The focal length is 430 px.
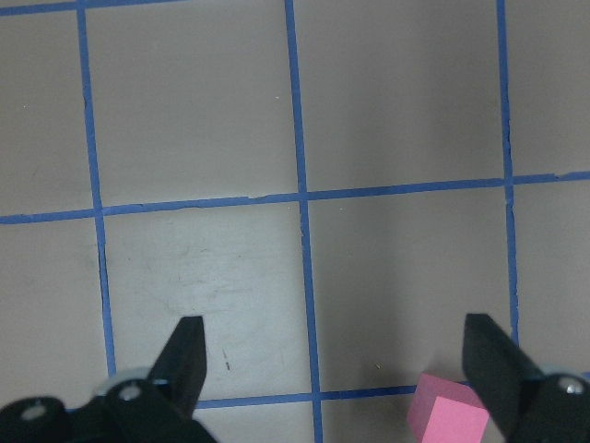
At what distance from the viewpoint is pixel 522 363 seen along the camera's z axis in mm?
110

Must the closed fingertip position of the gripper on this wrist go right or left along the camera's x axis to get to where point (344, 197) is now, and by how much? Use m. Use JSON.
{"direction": "right", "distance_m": 0.037}

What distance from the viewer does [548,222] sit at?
50.2cm

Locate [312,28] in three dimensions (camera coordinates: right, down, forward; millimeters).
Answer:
(12, -218, 490)

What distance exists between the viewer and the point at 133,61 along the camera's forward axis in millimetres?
492

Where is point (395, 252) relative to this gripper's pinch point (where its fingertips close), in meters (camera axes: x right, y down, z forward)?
(0.096, -0.001, 0.344)

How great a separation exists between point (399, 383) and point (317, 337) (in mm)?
112

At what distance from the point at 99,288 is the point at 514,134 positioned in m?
0.516

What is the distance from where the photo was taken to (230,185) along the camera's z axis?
0.500 metres

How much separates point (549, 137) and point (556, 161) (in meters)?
0.028

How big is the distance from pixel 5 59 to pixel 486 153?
0.563 m

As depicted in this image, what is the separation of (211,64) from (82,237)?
0.823 feet

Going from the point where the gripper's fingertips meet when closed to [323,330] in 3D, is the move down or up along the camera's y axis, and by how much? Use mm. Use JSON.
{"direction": "down", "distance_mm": 92}

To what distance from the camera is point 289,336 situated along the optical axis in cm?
50.9

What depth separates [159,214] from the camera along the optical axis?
50.1cm

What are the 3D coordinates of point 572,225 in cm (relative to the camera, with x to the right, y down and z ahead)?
(31.6, 0.7, 50.2)

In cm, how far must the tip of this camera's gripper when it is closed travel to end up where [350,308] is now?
35.7

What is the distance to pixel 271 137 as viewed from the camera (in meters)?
0.497

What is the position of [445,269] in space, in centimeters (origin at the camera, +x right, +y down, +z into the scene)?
(16.7, 5.7, 50.4)

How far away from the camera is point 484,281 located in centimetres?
50.5

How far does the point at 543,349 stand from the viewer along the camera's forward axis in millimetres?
510

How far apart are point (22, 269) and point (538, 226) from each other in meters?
0.606
